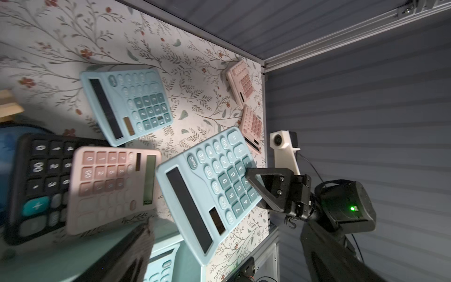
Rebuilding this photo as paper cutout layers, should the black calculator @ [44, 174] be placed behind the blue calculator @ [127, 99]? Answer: no
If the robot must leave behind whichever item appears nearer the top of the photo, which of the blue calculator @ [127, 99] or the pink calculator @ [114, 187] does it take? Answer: the pink calculator
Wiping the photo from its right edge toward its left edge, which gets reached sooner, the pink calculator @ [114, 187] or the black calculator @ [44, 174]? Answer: the pink calculator
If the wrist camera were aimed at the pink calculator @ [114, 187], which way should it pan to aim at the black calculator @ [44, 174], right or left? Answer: left
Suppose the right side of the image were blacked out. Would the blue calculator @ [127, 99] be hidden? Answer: no
